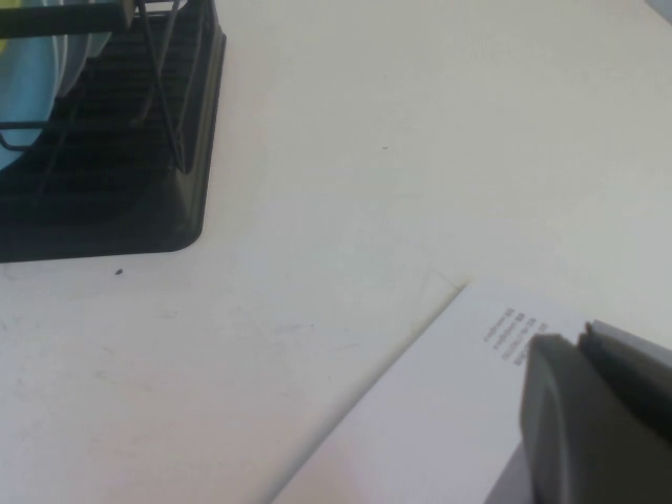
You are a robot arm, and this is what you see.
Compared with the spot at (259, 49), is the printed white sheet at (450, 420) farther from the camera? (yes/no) no
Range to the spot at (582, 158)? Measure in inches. The spot at (582, 158) sits about 15.9 in away.
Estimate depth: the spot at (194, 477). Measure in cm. The spot at (194, 477) sits about 23.9 cm away.
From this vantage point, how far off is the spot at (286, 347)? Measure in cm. 29.0 cm.
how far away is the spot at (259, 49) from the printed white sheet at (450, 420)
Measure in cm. I get 37.8 cm.
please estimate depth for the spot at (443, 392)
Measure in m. Maybe 0.263 m.
